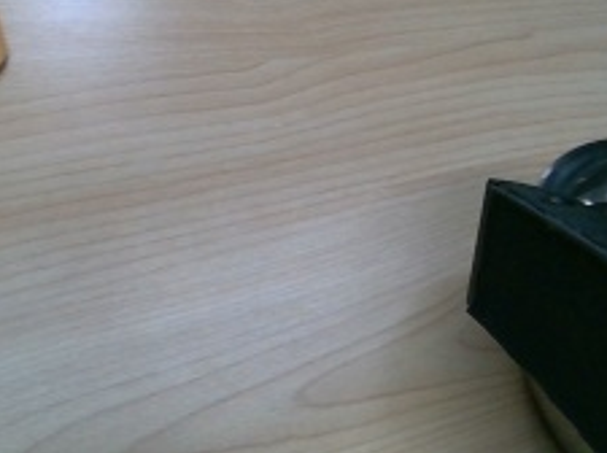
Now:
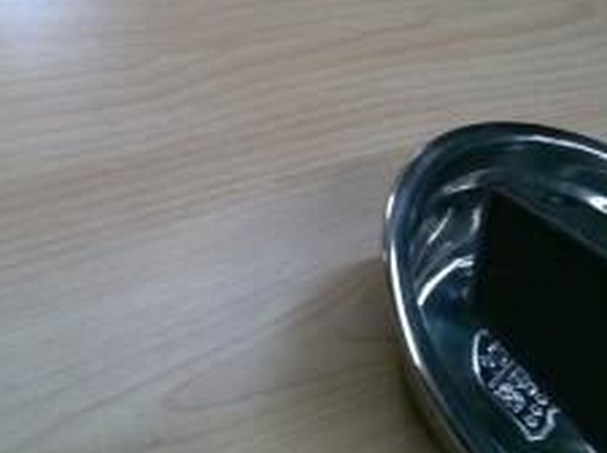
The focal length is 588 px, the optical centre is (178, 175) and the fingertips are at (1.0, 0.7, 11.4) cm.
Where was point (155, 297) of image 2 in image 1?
[281, 295]
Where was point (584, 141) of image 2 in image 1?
out of view
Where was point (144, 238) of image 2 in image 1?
[266, 237]
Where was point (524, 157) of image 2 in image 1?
out of view
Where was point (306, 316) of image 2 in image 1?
[426, 322]
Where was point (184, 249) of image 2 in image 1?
[306, 249]
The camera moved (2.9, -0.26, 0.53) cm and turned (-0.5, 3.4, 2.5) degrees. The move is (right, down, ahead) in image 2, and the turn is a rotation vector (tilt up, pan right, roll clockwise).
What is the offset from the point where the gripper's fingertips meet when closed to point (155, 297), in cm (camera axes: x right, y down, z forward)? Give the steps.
Match in image 1: (281, 295)
Lens distortion: small
Corrected for the turn = (281, 295) rotated by (0.5, -3.4, -2.5) degrees = (250, 285)
Shift in x = 250 - 155 = 95 px
Pixels from centre = 250 - 178 = 72 px
Depth = (focal length * move right - pixels from centre * move ahead) / shift = (588 * 2.9 - 72 * 0.53) / 95 = (1705.2 - 38.16) / 95 = 1667.04 / 95 = 17.5 cm
Right of the camera = (x - centre x) * depth / focal length = (155 - 178) * 17.5 / 588 = -0.7 cm
Down from the camera = (y - centre y) * depth / focal length = (297 - 175) * 17.5 / 588 = 3.6 cm
Offset = (right, down, depth) - fingertips = (-0.7, 3.6, 17.5) - (1.0, 0.7, 11.4) = (-1.7, 2.9, 6.1) cm
Would closing now pinch that exact spot? no
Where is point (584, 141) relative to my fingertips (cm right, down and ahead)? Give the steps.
Match in image 1: out of view, so can't triangulate
Depth by eye ~ 18.9 cm
Right of the camera ~ 13.2 cm
Down from the camera ~ -1.1 cm
Offset = (right, down, depth) - fingertips = (13.2, -1.1, 18.9) - (1.0, 0.7, 11.4) = (12.2, -1.8, 7.5) cm
Would closing now pinch that exact spot? no
